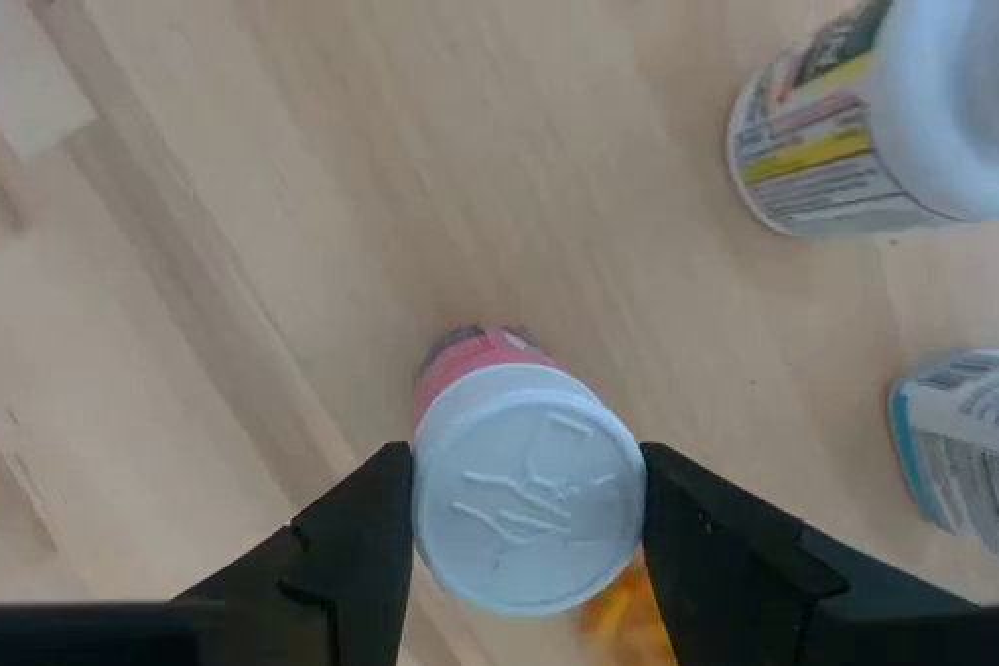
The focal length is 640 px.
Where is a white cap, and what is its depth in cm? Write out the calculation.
Pixel: (531, 475)
Opposite edges: (530, 365), (530, 613)
Apparent span = 613 − 365 = 248 px
True span ≈ 3.9 cm
Depth = focal length × true span ÷ apparent span = 640 × 3.9 ÷ 248 = 10.1 cm
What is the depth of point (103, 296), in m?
0.305
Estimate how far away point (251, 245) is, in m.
0.166
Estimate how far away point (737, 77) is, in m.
0.168
